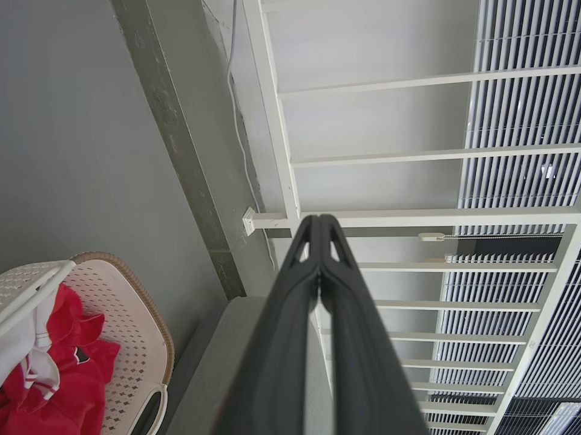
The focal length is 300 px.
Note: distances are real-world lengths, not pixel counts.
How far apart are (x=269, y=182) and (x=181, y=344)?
24.37 inches

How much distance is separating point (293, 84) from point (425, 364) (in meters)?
1.258

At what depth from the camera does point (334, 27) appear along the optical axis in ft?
2.723

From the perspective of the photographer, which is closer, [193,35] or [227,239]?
[193,35]

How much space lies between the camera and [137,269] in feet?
2.087

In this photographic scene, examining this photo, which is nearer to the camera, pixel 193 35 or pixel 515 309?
pixel 193 35

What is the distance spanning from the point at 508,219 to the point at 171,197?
913 mm

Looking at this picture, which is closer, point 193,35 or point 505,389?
point 193,35

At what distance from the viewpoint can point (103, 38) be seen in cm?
55.2

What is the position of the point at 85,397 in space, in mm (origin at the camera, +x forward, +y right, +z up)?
(436, -297, -262)

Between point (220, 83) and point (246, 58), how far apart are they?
156 mm

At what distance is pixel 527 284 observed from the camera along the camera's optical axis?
96.7cm

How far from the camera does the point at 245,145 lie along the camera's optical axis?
3.308ft

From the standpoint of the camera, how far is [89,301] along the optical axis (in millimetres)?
477

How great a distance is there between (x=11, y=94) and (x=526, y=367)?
1651 mm

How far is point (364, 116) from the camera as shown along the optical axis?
964 millimetres

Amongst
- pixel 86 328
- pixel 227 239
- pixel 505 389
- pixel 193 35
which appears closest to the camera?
pixel 86 328

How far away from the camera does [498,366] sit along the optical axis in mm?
1142

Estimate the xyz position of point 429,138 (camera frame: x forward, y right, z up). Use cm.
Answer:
(95.7, 46.4, 26.7)

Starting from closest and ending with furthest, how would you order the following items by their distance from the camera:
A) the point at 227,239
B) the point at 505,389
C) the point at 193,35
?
the point at 193,35 → the point at 227,239 → the point at 505,389

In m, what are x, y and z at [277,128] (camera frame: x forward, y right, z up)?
(0.780, -0.035, 0.235)

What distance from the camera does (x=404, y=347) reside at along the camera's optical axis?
1.280 metres

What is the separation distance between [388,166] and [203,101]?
0.649 metres
